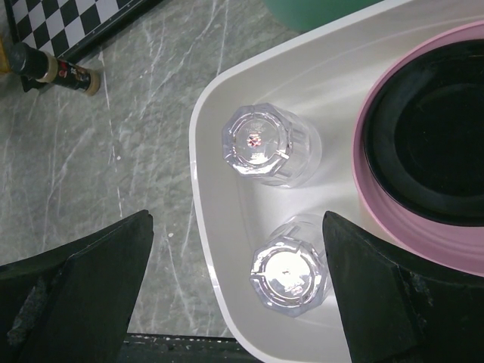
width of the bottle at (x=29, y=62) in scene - 33 millimetres.
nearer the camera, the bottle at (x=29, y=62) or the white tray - The white tray.
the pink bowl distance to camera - 245 millimetres.
